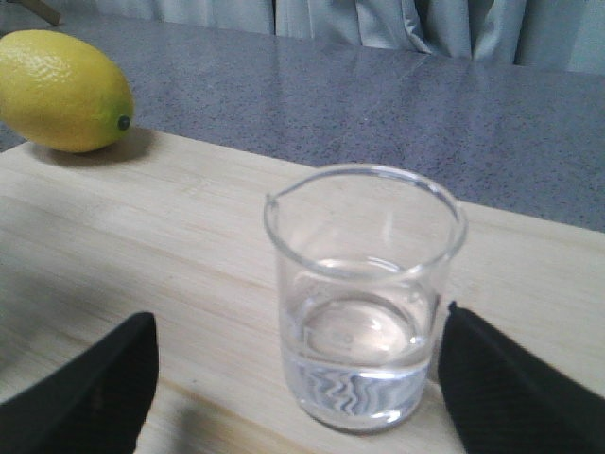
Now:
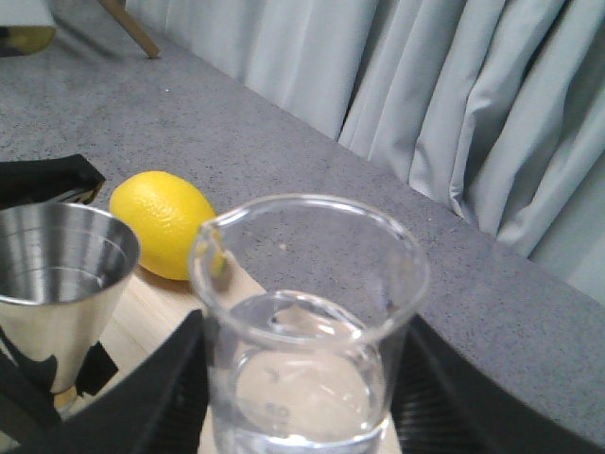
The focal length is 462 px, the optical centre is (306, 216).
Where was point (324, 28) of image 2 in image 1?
out of view
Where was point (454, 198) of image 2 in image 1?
[413, 33]
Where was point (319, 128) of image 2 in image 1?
[250, 29]
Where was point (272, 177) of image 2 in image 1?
[206, 73]
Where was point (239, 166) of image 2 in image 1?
[166, 74]
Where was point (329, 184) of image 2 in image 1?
[273, 64]
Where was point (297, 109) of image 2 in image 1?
[222, 19]
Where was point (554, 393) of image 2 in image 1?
[585, 150]
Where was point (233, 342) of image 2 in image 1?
moved
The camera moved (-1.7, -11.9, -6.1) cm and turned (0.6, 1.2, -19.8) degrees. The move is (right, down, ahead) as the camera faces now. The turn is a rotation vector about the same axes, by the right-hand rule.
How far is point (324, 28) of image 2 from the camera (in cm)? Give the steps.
In image 1: out of view, so can't triangulate
Estimated depth ≈ 60.1 cm
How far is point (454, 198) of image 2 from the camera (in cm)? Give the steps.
In image 1: (413, 33)
Lens distortion: small
Without the rotation = (413, 33) rotated by (-0.6, -1.2, 19.8) degrees = (457, 84)
Parallax in y = 84 - 198 = -114 px
Pixels from centre = 84 - 216 = -132 px
Depth = (focal length · move down - pixels from centre · move ahead) / parallax = (462 · (-11.9) - (-132) · (-6.1)) / (-114) = (-5497.8 - 805.2) / (-114) = -6303 / (-114) = 55.3 cm
